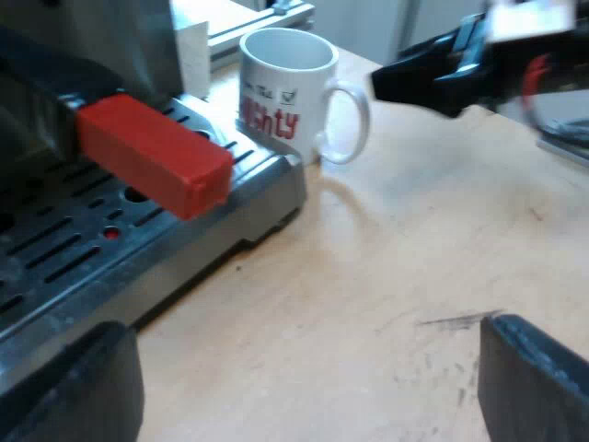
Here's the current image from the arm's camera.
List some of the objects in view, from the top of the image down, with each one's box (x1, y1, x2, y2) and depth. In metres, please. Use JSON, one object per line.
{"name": "silver espresso machine", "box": [0, 0, 306, 407], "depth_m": 0.315}
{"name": "white mug", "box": [239, 28, 370, 164], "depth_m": 0.435}

